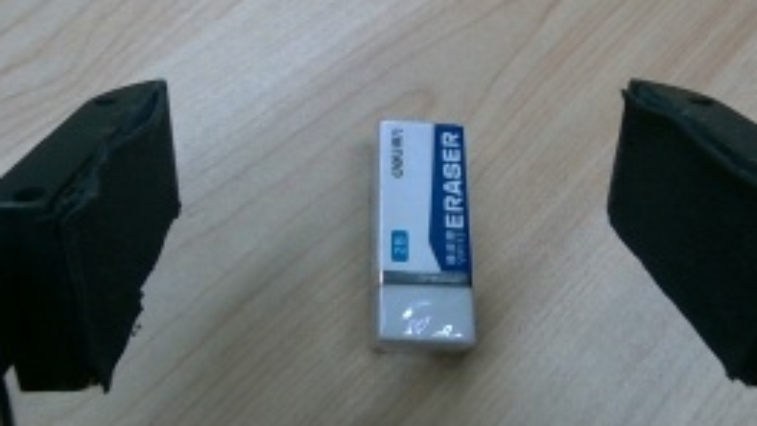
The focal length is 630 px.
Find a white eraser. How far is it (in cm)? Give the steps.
Location: (424, 237)
Endpoints: (424, 125), (424, 349)
Size in pixels = 349 - 125 = 224 px
Physical size ≈ 4.2 cm
Depth = focal length · physical size / size in pixels = 630 · 4.2 / 224 = 11.8 cm
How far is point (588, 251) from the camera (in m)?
0.127
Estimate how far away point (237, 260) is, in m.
0.122
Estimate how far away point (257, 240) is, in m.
0.124
